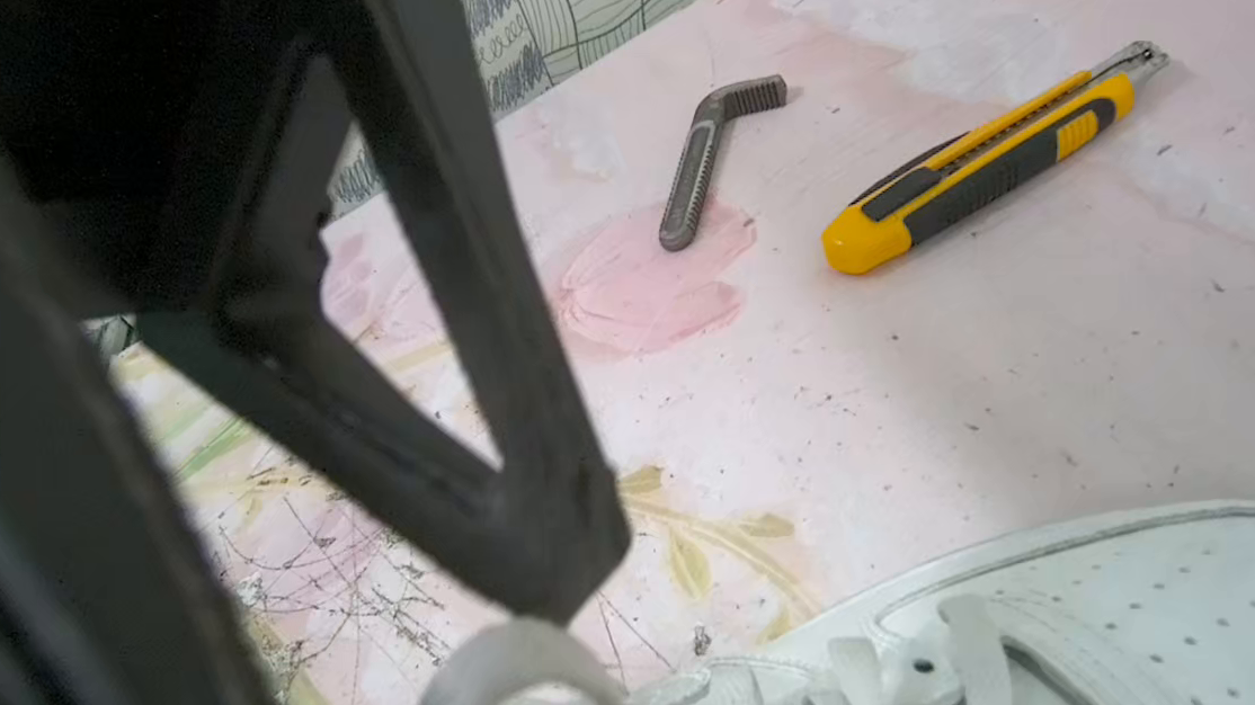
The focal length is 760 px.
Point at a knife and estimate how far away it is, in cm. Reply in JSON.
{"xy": [982, 163], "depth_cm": 31.0}
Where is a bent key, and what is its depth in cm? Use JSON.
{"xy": [692, 177], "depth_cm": 39.9}
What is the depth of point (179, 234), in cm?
10.2
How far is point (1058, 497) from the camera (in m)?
0.23
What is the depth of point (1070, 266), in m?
0.28
